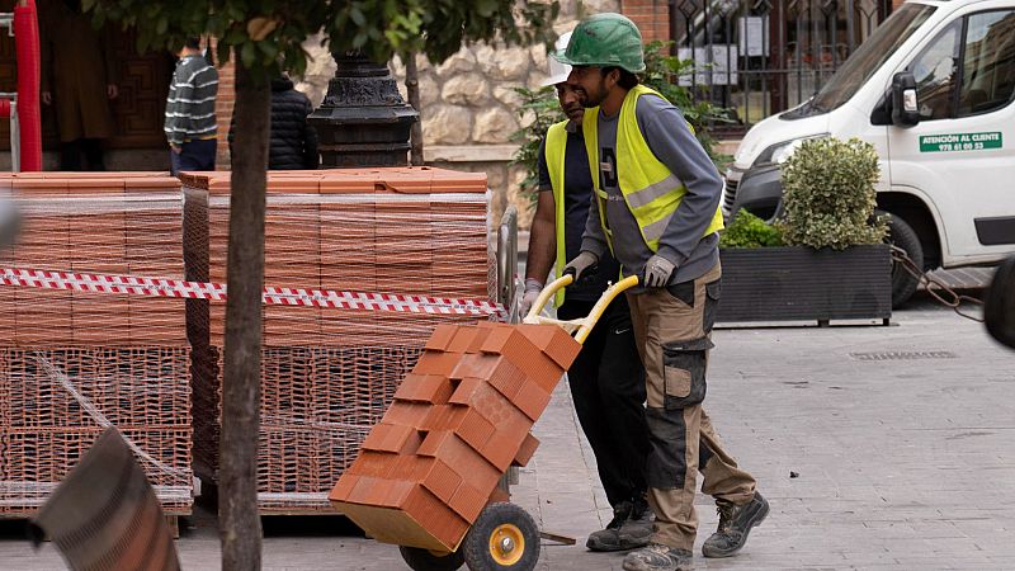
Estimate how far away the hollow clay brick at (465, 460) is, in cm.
1109.4
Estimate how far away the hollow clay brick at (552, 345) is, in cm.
1137.5
